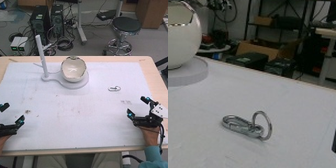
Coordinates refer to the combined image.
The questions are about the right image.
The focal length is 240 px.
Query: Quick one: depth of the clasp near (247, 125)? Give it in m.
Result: 0.264 m
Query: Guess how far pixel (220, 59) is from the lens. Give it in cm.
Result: 314.9 cm
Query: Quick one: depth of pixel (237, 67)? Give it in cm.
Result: 49.0 cm
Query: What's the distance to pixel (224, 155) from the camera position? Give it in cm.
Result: 21.4 cm
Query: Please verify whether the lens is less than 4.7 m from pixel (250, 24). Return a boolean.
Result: true
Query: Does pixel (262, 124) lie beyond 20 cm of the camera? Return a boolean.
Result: true
